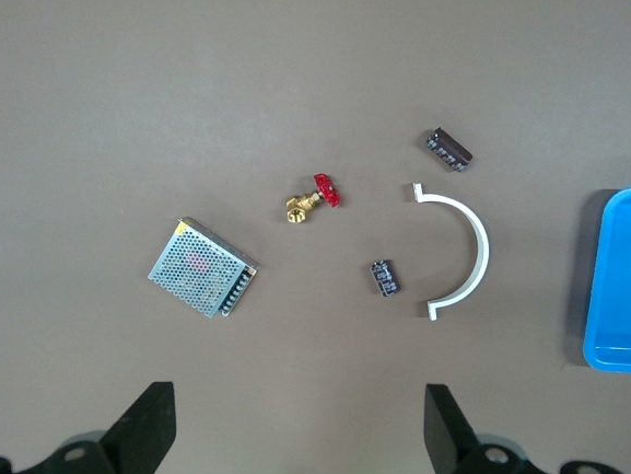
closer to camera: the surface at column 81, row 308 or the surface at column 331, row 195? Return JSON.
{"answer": "surface at column 331, row 195"}
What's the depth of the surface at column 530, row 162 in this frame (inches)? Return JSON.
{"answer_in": 23.1}
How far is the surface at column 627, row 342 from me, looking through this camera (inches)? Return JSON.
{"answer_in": 24.1}
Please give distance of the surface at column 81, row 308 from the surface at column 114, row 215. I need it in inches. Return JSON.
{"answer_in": 6.3}
